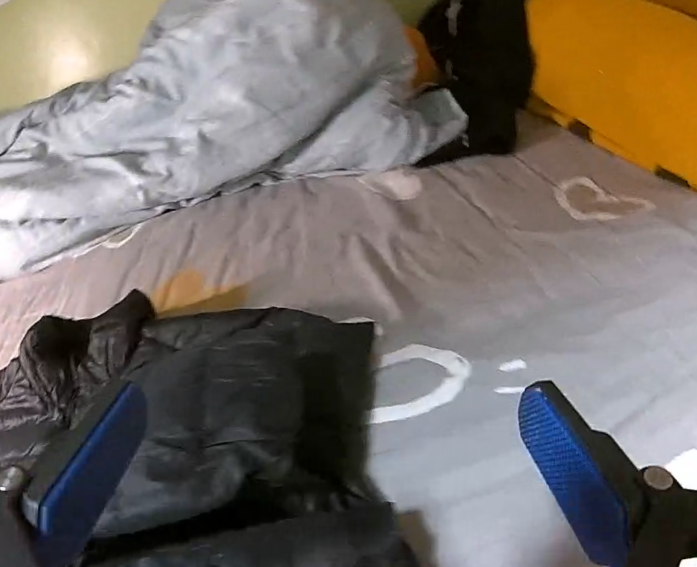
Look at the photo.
point <616, 53> distance from lens (inches) = 18.7
range to point <367, 368> (inches) = 13.4
more remote of point <276, 79> and point <577, 204> = point <276, 79>
lens-to-point <635, 286> distance (inches) = 13.3
estimated depth of point <203, 32> (inches) = 22.6
estimated depth of point <511, 542> (inches) = 8.3
